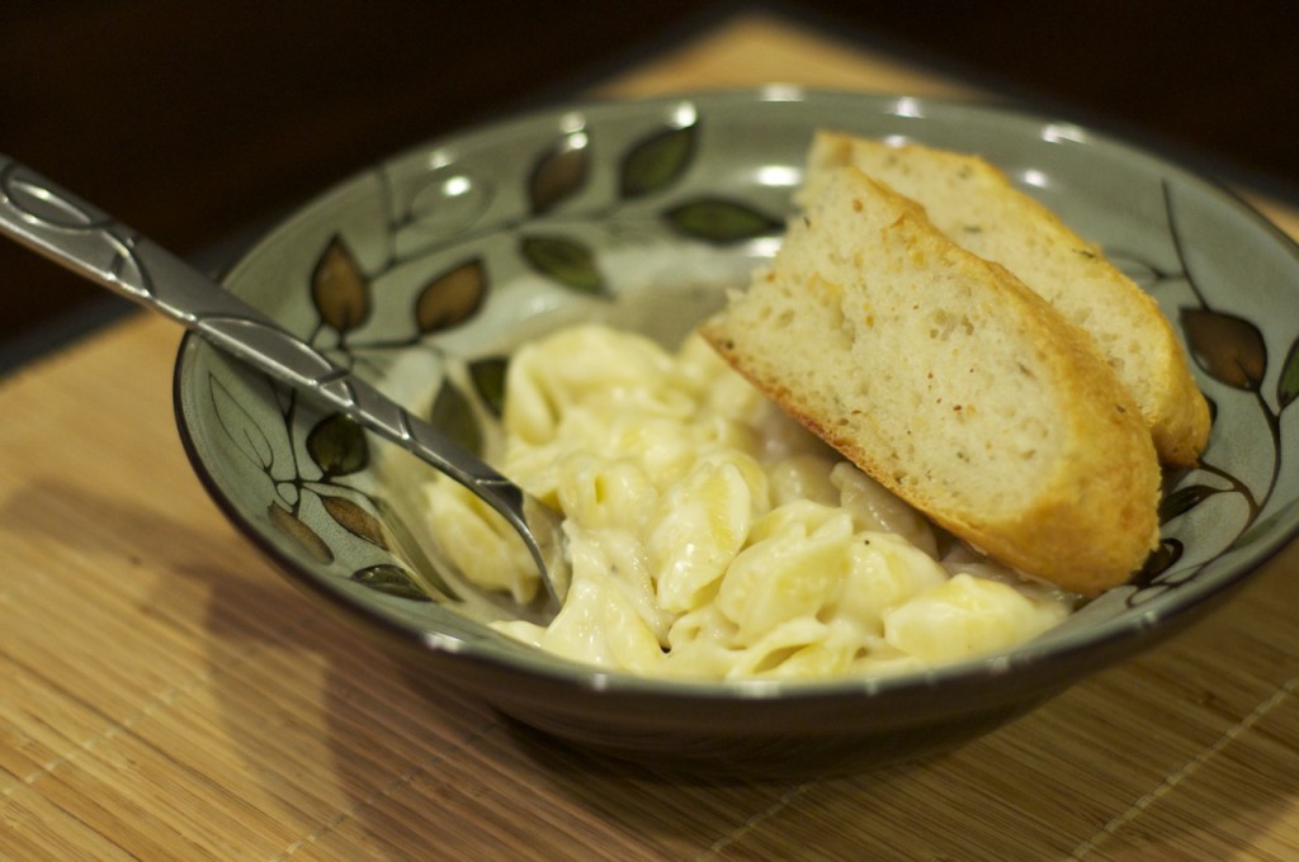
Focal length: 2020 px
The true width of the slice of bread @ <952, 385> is 4.5 cm.
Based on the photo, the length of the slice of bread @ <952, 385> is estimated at 8.8 cm.
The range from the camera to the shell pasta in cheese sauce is 38.1 cm.
